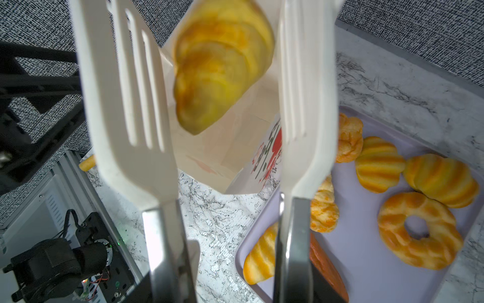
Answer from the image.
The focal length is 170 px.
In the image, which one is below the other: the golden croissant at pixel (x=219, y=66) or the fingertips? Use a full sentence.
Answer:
The fingertips appear below the golden croissant at pixel (x=219, y=66) in the image.
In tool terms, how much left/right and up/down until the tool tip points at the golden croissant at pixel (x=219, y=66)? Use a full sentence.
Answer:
Centering the claw on the golden croissant at pixel (x=219, y=66) means moving it 10 mm to the left and 83 mm up.
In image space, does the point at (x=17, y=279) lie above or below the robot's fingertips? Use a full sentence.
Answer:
In the photo, the point at (x=17, y=279) is below the robot's fingertips.
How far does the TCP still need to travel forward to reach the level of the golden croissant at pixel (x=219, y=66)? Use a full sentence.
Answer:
In the pointing direction, the distance still to close between the jaws and the golden croissant at pixel (x=219, y=66) is 42 mm.
